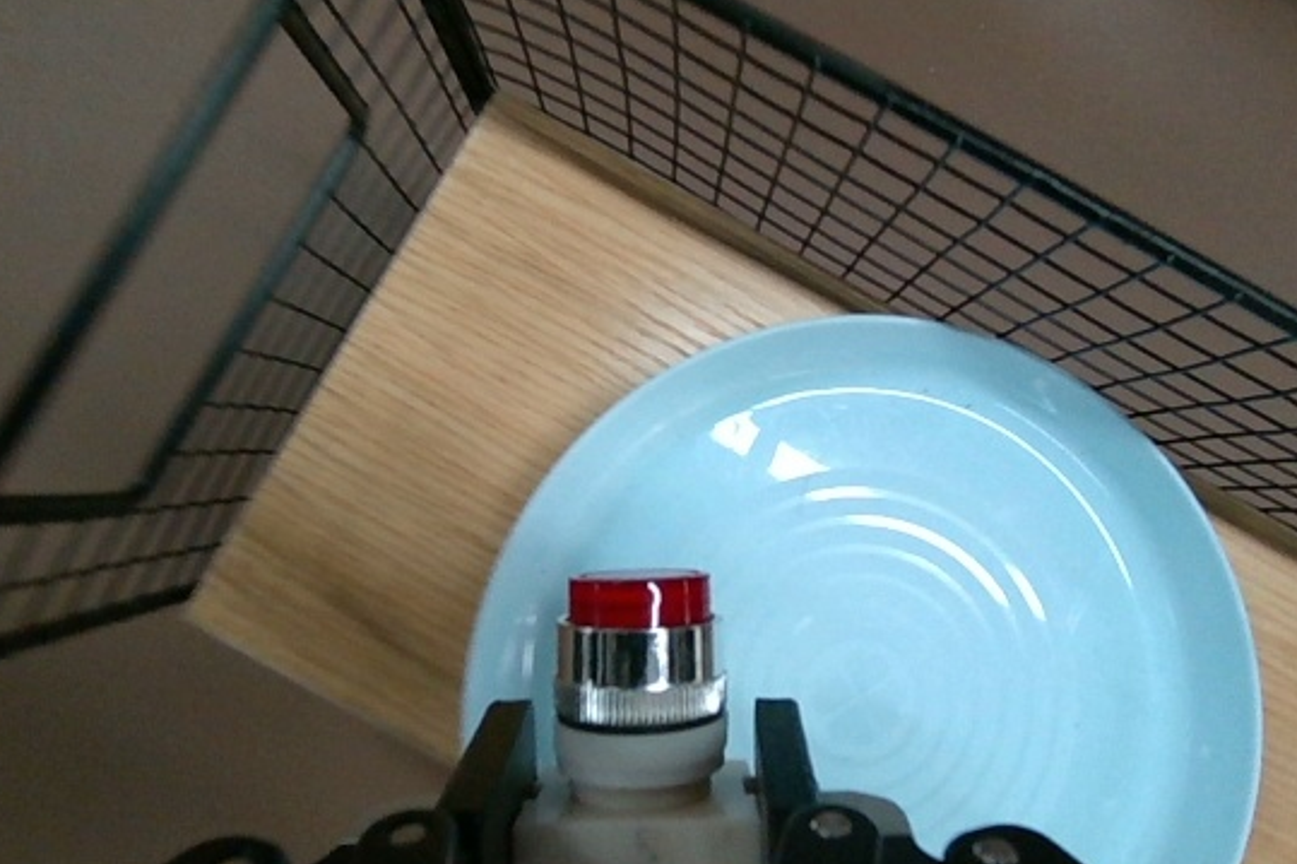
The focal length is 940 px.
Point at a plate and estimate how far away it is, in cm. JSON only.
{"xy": [1009, 634], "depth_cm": 22.8}
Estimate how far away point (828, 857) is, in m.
0.109
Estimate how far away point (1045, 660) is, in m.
0.228
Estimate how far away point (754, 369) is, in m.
0.221
